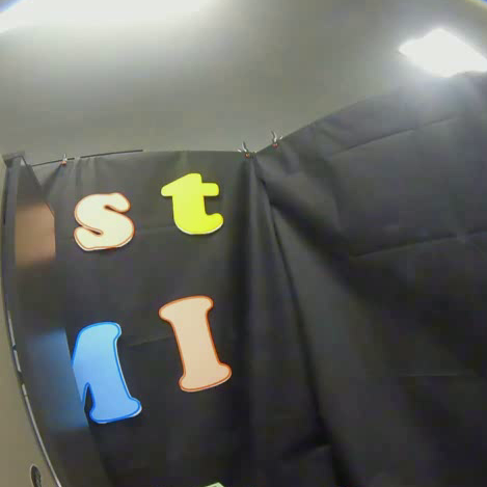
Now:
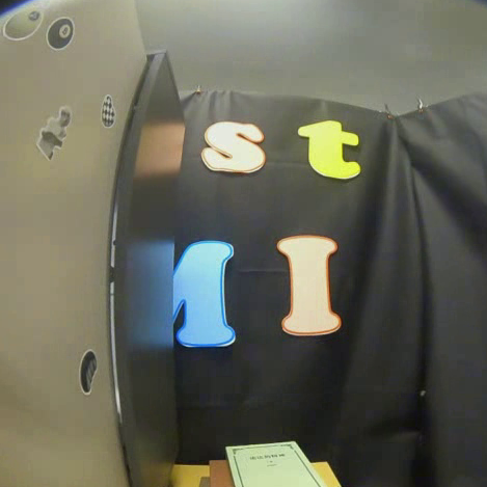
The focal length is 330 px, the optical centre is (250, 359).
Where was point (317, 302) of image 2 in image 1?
[205, 357]
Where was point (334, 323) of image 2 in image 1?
[225, 372]
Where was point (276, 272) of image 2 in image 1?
[163, 339]
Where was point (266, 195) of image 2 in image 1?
[141, 265]
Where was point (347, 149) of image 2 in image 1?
[209, 200]
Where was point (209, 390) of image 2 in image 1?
[133, 453]
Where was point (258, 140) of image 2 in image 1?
[124, 210]
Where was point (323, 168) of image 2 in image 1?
[188, 227]
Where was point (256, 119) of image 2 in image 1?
[121, 187]
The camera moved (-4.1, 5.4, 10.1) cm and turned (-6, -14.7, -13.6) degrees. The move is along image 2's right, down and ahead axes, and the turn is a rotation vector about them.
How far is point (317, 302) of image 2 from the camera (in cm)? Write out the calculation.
Match in image 1: (205, 357)
Lens distortion: too large to triangulate
Depth by eye ≈ 81.4 cm
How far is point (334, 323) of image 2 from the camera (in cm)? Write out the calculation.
Match in image 1: (225, 372)
Lens distortion: too large to triangulate
Depth by eye ≈ 82.7 cm
